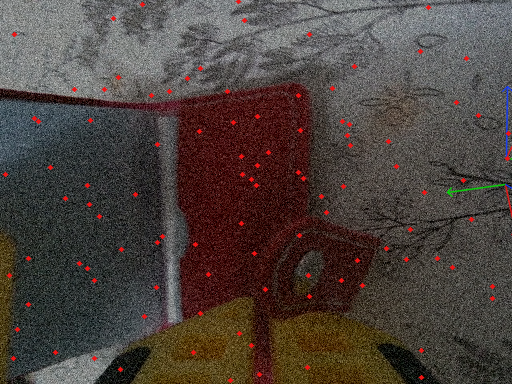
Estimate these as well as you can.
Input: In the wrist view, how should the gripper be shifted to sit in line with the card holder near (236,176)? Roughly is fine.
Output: 0.01 meters to the left, then 0.03 meters up
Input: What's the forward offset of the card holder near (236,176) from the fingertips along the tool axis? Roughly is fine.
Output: 0.03 meters
